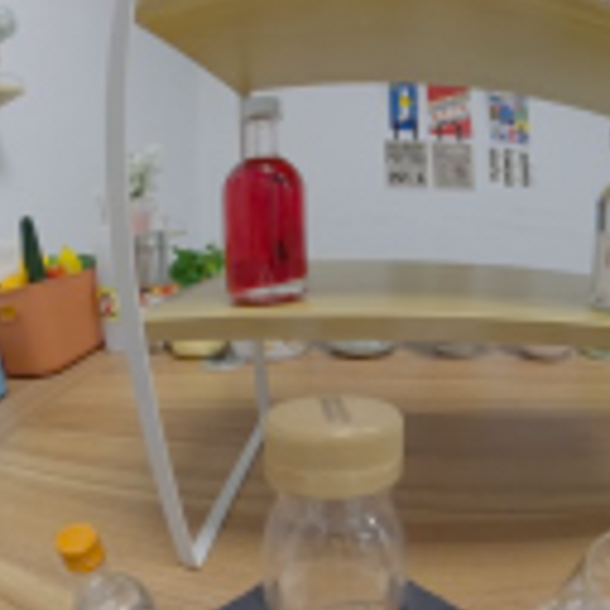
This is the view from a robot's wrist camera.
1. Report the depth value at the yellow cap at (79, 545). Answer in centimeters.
Roughly 12 centimeters from the viewpoint.
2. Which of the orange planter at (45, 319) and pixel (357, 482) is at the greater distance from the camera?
Looks like the orange planter at (45, 319).
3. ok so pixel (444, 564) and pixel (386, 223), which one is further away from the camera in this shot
That would be pixel (386, 223).
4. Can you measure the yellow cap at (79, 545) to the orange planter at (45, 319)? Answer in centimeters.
Estimated: 55 centimeters.
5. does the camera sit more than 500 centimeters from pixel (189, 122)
no
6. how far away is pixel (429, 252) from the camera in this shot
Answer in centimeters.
193 centimeters, roughly.
